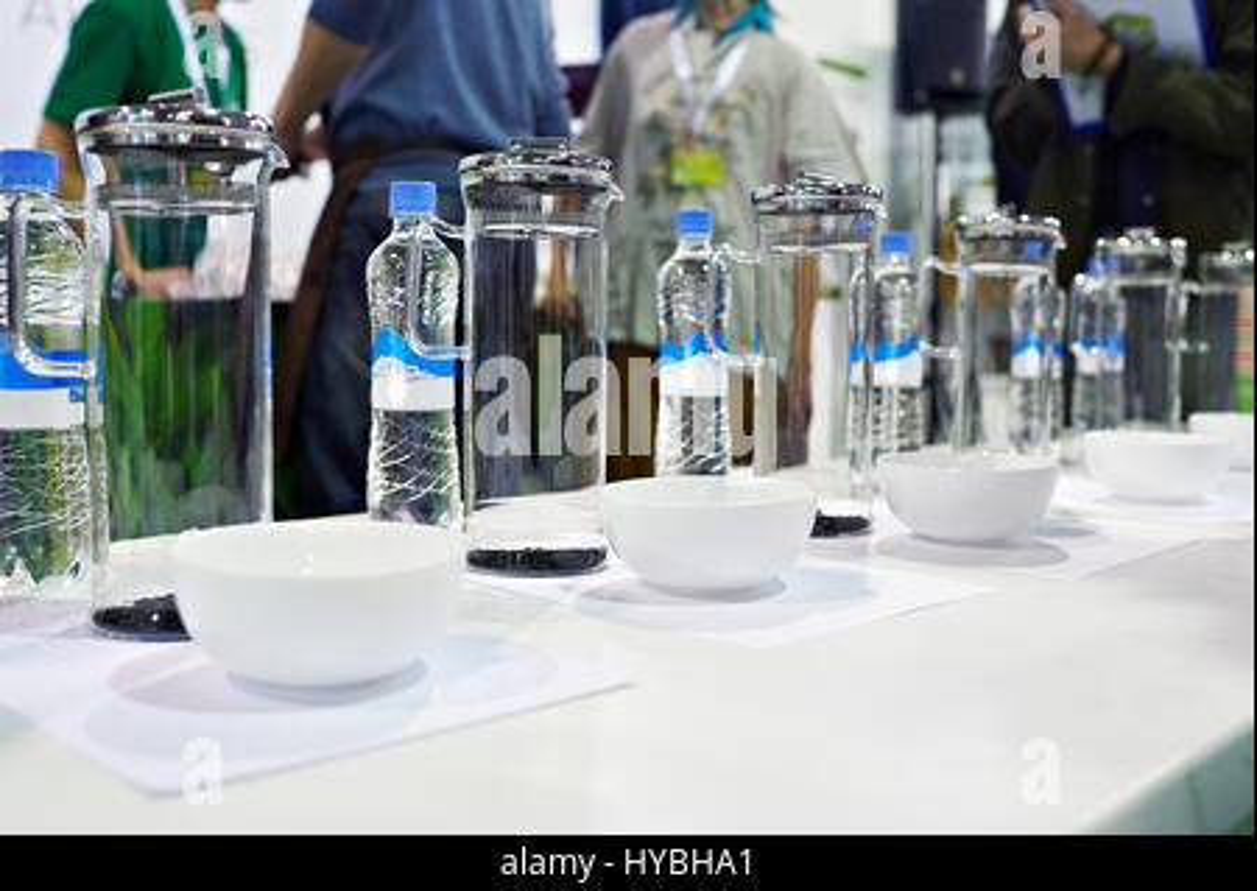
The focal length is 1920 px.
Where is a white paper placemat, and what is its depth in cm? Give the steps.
Location: (747, 610)
Opposite edges: (479, 582), (976, 593)
Size in the image = √((976 − 479)² + (593 − 582)²) = 497 px
True size ≈ 25.7 cm
Depth = focal length × true size / size in the image = 1920 × 25.7 / 497 = 99.3 cm
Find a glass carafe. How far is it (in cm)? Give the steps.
Location: (177, 333)
Opposite edges: (166, 635), (188, 93)
Size in the image = √((188 − 166)² + (635 − 93)²) = 542 px
True size ≈ 26.3 cm
Depth = focal length × true size / size in the image = 1920 × 26.3 / 542 = 93.2 cm
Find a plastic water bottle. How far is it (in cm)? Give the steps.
Location: (414, 367)
Opposite edges: (412, 182), (414, 520)
Size in the image = √((414 − 412)² + (520 − 182)²) = 338 px
True size ≈ 20.6 cm
Depth = focal length × true size / size in the image = 1920 × 20.6 / 338 = 117.0 cm
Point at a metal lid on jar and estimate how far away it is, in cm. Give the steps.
Location: (177, 127)
Opposite edges: (76, 124), (272, 132)
Size in the image = √((272 − 76)² + (132 − 124)²) = 196 px
True size ≈ 9.3 cm
Depth = focal length × true size / size in the image = 1920 × 9.3 / 196 = 91.1 cm
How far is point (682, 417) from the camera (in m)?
1.29
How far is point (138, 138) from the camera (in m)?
0.91
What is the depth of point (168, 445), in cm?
92.7
